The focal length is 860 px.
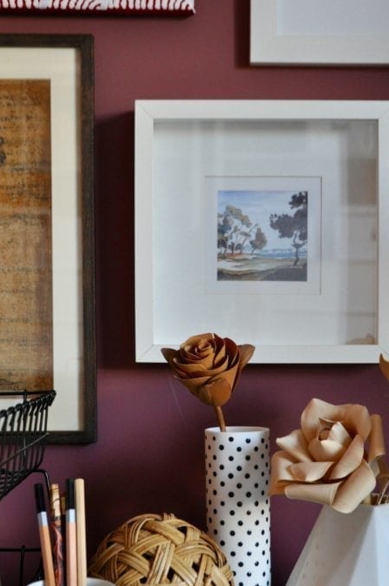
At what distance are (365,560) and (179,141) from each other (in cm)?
43

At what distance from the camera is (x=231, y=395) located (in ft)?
2.78

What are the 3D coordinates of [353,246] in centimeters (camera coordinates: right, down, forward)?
(16, -5, 85)

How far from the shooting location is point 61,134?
84cm

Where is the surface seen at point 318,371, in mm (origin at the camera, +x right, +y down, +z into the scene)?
(124, 79, 857)

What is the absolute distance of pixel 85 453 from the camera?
33.5 inches

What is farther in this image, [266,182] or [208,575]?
[266,182]

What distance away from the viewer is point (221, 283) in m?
0.85

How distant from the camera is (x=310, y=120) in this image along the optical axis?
0.85 m

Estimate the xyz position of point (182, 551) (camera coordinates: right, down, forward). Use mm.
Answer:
(-10, 211, 697)

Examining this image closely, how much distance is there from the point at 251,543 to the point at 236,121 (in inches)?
15.8

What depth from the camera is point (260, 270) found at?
85 centimetres

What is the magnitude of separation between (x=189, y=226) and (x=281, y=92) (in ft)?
0.53

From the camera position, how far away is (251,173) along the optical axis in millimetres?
854

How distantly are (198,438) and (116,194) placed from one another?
26 centimetres

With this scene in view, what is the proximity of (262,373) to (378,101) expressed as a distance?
0.29 metres

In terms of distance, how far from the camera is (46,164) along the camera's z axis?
85 centimetres

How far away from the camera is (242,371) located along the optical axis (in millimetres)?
856

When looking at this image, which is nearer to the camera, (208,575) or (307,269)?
(208,575)

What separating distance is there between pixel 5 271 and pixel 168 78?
9.8 inches
